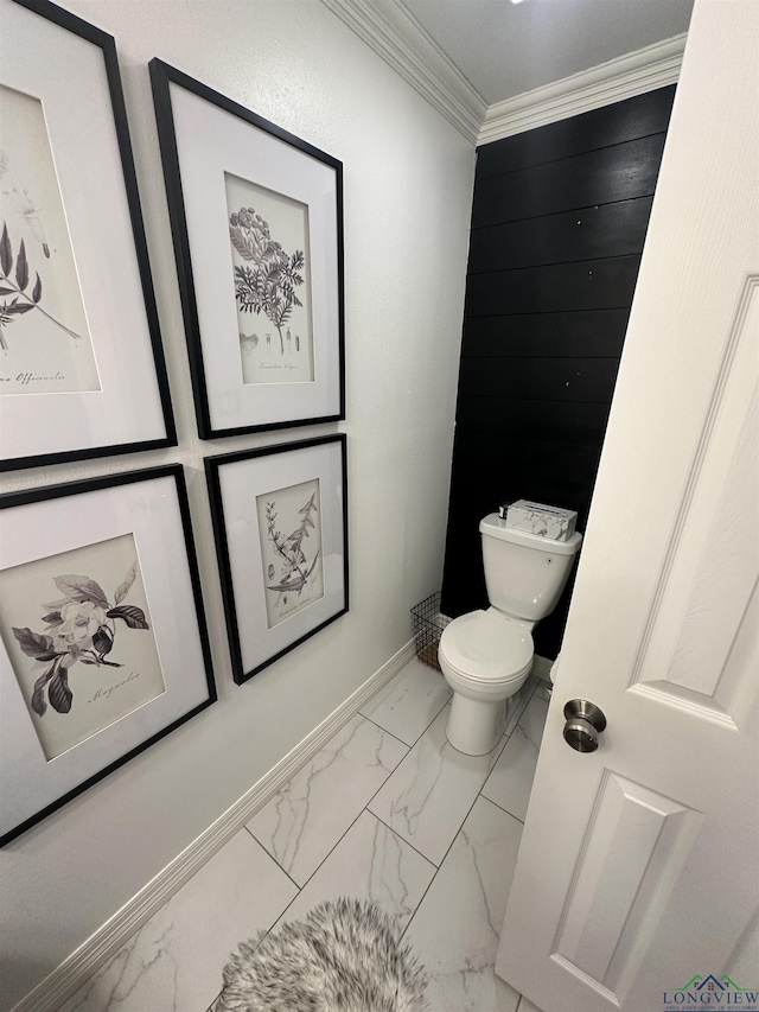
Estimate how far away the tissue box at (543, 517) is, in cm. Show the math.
Opposite edges: (498, 510), (575, 528)
Physical size ≈ 32.8 cm
Size in pixels = √((575 − 498)² + (528 − 510)²) = 79 px
Focal length ≈ 410 px
Distance = focal length × physical size ÷ size in pixels = 410 × 32.8 ÷ 79 = 170.2 cm
